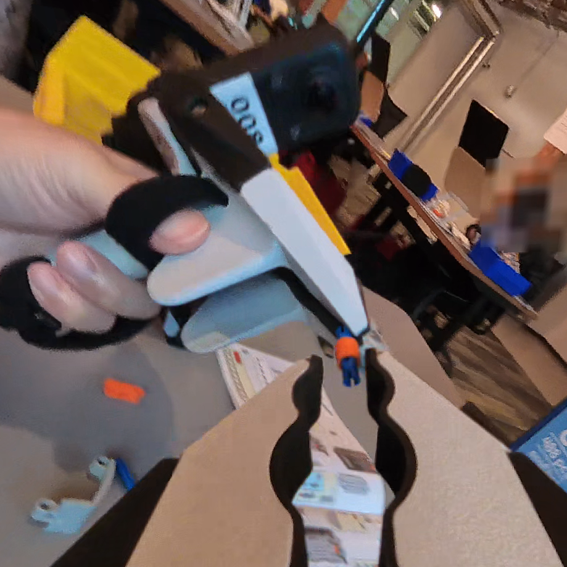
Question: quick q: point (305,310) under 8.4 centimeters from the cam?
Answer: No.

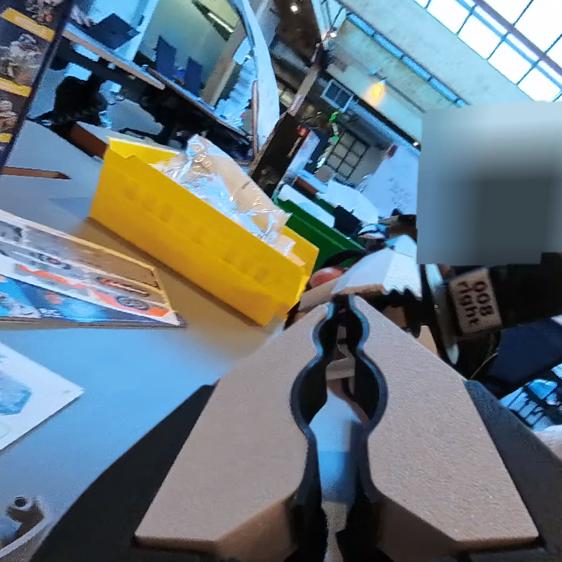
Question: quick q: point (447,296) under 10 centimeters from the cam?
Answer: No.

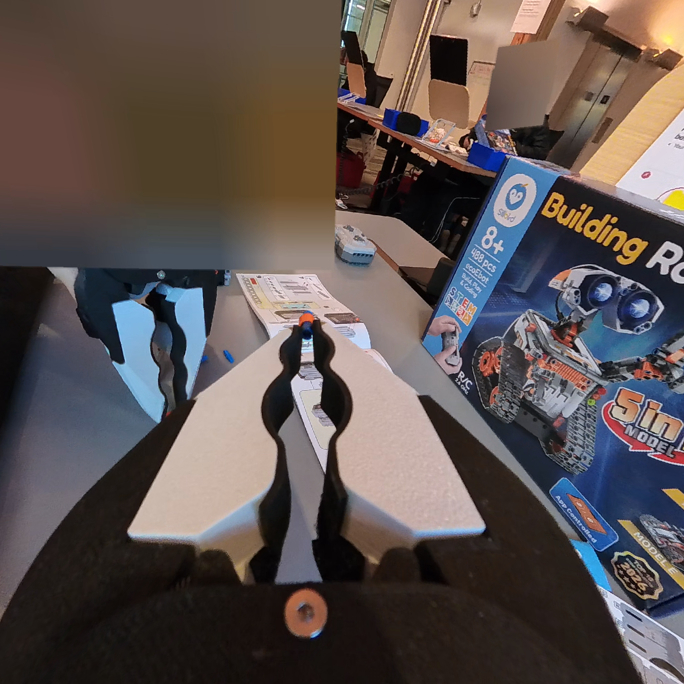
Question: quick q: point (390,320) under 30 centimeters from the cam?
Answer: No.

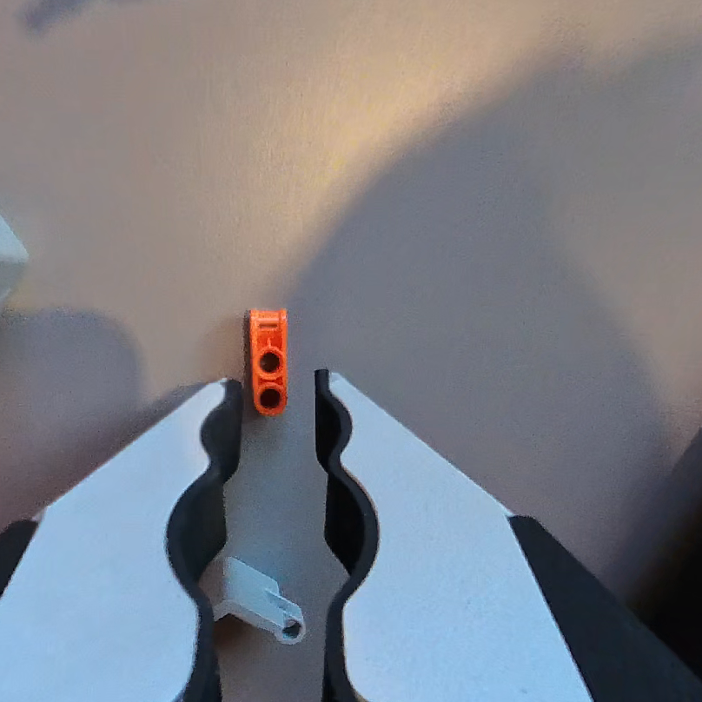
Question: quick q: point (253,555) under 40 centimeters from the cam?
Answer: Yes.

